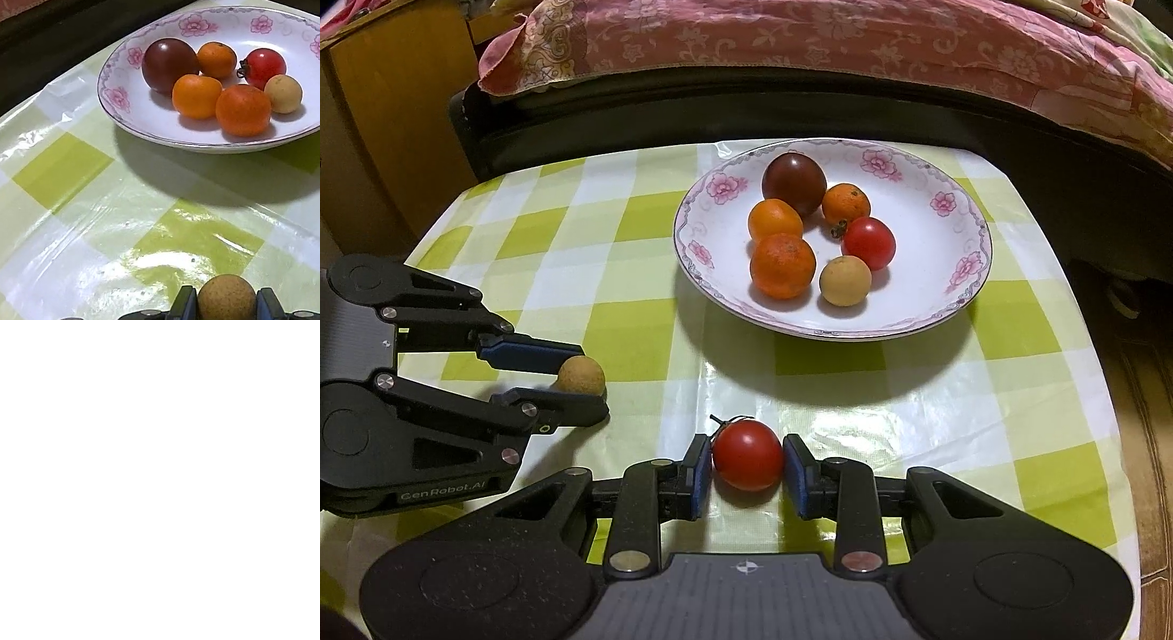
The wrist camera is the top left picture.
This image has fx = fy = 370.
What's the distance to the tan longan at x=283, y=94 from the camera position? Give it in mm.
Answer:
223
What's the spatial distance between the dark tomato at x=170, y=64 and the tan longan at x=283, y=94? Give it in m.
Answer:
0.080
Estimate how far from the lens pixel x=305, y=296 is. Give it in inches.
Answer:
6.0
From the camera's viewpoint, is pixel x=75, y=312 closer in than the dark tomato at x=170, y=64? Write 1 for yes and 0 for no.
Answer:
1
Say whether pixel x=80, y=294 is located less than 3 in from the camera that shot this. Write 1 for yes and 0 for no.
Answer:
0
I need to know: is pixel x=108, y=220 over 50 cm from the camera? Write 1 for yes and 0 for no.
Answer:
0
